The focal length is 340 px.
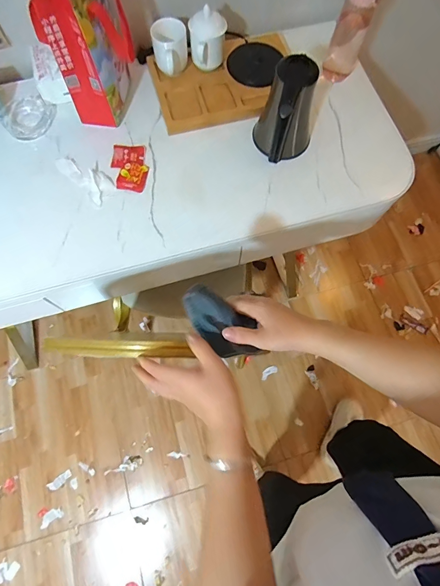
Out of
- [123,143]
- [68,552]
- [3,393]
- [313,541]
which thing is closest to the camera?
[313,541]

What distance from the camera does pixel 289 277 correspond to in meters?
1.483

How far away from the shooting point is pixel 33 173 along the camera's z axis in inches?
31.18

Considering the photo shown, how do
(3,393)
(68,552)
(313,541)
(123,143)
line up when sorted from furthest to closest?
(3,393) > (68,552) > (123,143) > (313,541)

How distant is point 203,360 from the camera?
1.388 feet

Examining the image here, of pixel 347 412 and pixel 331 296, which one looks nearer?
pixel 347 412

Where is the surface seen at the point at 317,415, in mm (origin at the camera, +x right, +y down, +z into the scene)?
(377, 471, 1294)

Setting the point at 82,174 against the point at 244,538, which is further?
the point at 82,174

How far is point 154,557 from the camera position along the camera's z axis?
1.152 m

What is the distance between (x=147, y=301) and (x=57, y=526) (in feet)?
2.889

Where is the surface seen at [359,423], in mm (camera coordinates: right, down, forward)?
(385, 360, 928)

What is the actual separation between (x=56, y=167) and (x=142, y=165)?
0.654 ft

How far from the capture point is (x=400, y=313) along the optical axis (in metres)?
1.428

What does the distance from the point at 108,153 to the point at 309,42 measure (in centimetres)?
71.7

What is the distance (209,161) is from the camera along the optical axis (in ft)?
2.584

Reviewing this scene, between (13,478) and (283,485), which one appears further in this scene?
(13,478)

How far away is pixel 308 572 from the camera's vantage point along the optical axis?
0.971 ft

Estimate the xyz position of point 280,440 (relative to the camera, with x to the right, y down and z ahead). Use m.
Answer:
(0.232, 0.565, 1.285)

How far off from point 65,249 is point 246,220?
0.406 metres

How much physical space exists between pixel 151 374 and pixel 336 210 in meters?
0.574

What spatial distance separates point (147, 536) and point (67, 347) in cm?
100.1

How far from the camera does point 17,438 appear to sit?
124.2 centimetres

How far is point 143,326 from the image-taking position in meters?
1.402
